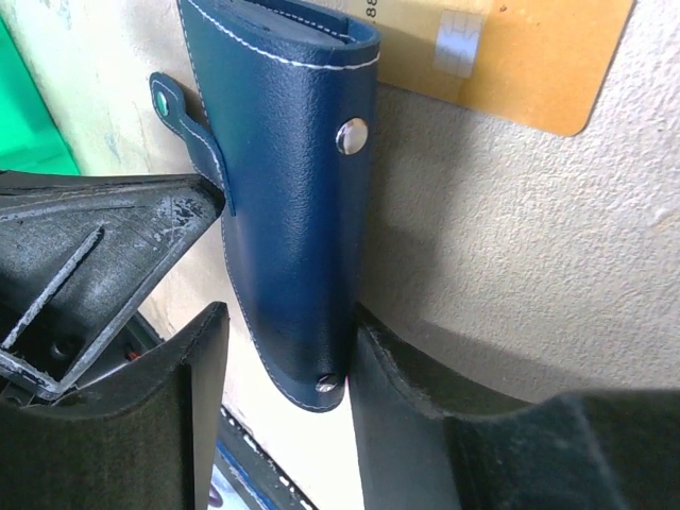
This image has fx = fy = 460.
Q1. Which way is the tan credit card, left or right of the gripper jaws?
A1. right

